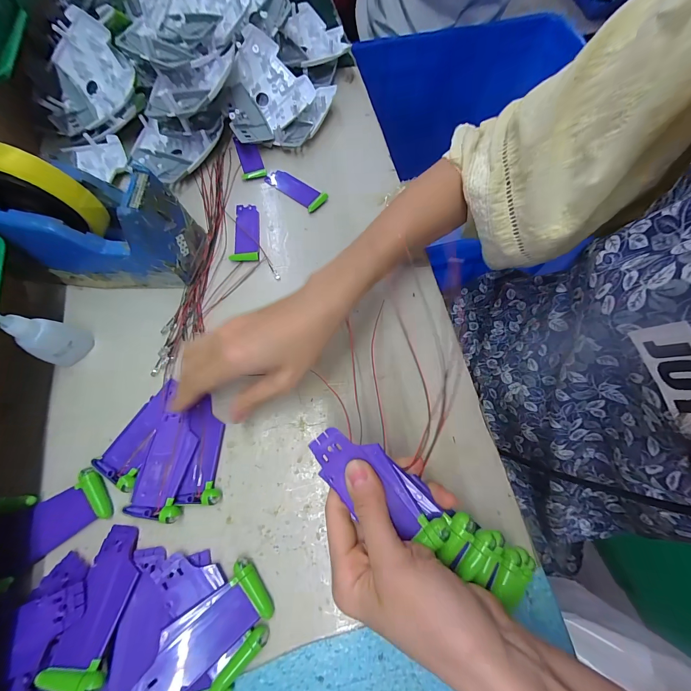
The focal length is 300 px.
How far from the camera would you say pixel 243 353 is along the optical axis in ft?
0.694

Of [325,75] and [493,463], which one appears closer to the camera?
[493,463]

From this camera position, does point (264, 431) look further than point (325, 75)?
No

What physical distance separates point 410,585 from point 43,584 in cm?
27.1

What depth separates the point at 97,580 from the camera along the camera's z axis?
22.3 centimetres

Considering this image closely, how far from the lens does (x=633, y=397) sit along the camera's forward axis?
0.688ft

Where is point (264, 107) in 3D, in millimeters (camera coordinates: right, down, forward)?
(-100, -296, 378)

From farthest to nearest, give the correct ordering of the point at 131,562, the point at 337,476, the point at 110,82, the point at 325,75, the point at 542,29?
1. the point at 542,29
2. the point at 325,75
3. the point at 110,82
4. the point at 131,562
5. the point at 337,476

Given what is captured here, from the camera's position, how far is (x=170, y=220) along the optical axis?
0.924ft

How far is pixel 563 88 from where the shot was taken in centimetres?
20.5

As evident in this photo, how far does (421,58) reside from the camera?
0.563 metres

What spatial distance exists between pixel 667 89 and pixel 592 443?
0.829ft

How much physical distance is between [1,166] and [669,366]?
465mm

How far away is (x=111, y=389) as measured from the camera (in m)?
0.283

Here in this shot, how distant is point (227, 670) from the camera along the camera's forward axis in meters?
0.205

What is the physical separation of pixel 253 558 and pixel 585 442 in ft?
0.981

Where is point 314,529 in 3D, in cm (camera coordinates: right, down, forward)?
(-2.5, 15.0, 24.7)

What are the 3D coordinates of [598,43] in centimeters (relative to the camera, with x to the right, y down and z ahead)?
(15.9, -18.9, 19.1)

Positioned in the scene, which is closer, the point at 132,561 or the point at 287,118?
the point at 132,561

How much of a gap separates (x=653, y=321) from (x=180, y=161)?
46.7 centimetres

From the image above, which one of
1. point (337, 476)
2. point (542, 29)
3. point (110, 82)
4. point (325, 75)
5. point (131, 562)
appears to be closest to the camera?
point (337, 476)

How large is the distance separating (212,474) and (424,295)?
26.5 centimetres

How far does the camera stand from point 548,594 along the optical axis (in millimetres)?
230
